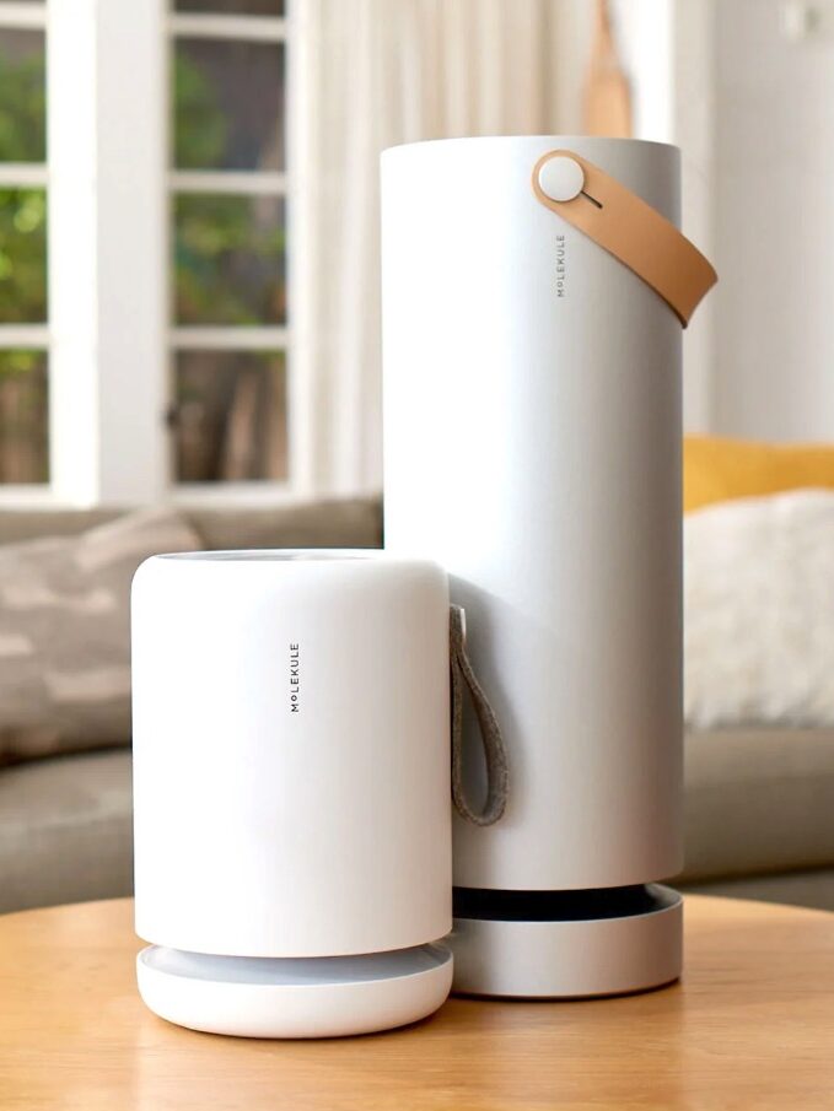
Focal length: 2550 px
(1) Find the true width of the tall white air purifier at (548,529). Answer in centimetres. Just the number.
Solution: 20.0
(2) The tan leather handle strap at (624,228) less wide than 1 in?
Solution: nope
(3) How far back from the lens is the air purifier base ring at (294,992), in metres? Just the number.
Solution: 1.666
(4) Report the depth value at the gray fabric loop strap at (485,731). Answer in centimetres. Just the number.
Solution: 174.6
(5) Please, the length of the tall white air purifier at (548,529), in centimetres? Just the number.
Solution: 59.0
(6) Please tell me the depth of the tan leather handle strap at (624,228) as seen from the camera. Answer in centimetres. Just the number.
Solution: 174.7
